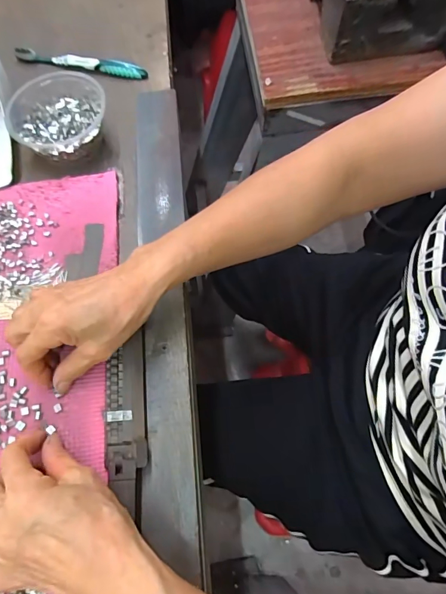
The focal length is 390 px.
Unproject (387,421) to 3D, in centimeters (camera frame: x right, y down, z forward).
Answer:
(14.7, 11.4, 36.9)

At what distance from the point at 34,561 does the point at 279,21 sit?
0.691 metres

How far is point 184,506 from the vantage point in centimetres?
30.6

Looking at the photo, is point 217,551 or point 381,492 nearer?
point 381,492

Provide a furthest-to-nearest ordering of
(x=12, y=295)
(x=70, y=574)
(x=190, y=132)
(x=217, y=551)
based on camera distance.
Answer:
(x=190, y=132), (x=217, y=551), (x=12, y=295), (x=70, y=574)

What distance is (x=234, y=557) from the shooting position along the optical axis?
87.3 centimetres

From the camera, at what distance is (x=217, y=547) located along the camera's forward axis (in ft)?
2.888

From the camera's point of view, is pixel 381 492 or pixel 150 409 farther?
pixel 381 492

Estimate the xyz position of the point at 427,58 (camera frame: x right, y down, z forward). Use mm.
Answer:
(262, -310, 548)

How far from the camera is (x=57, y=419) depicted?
12.46 inches

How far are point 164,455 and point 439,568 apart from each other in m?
0.306

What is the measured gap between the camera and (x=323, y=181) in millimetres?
342

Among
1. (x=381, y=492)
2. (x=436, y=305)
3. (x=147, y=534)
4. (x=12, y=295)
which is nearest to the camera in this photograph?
(x=436, y=305)

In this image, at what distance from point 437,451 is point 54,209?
39.2 cm

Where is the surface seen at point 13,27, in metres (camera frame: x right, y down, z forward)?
(-0.312, -0.396, 0.560)

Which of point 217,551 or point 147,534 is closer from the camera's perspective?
point 147,534

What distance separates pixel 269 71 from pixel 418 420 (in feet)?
1.532

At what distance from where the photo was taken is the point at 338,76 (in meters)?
0.536

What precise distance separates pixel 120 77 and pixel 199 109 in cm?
101.2

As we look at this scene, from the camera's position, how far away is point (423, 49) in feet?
1.795

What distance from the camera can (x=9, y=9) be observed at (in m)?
0.568

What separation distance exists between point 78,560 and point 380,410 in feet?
0.941

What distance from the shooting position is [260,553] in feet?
2.917
